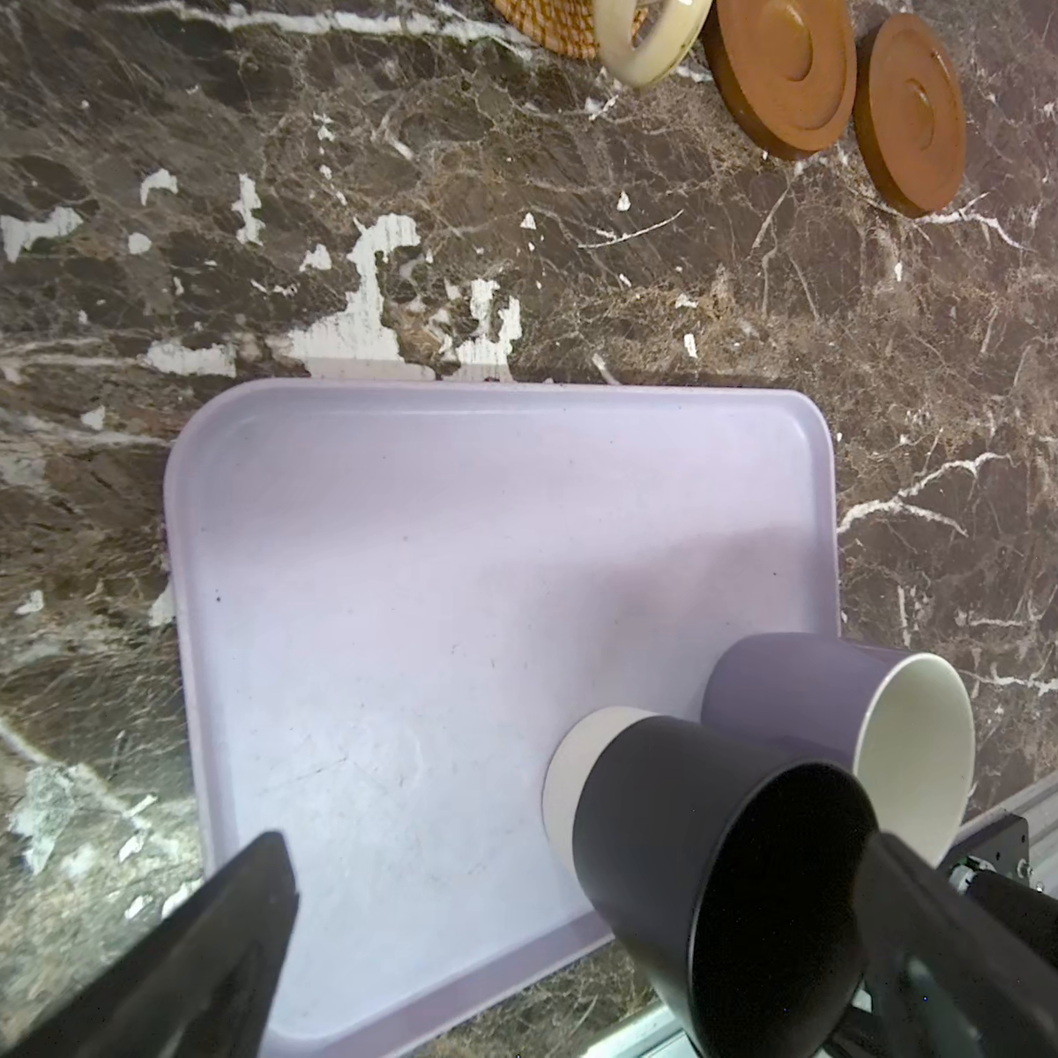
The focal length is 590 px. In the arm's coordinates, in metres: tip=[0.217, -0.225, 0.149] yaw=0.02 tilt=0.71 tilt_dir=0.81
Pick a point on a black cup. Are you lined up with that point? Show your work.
Black cup: at (712, 831)
Where the gripper would land if it went straight down: (361, 686)
Offset right in the picture: about 0.073 m
Offset up in the picture: about -0.027 m
Picture right, in the arm's axes = (cos(yaw), sin(yaw)) = (cos(0.02), sin(0.02)) = (1.000, 0.020)
Picture up, in the arm's axes = (-sin(yaw), cos(yaw)) = (-0.020, 1.000)
Move = offset right * picture right + offset up * picture up = 0.073 * (1.000, 0.020) + (-0.027) * (-0.020, 1.000) = (0.074, -0.026) m
Target = tip + move = (0.217, -0.225) + (0.074, -0.026) = (0.291, -0.251) m
Length of the move = sqrt(0.074^2 + (-0.026)^2) = 0.078 m
Lined up (within 0.02 m)? 0.078 >= 0.02, so no
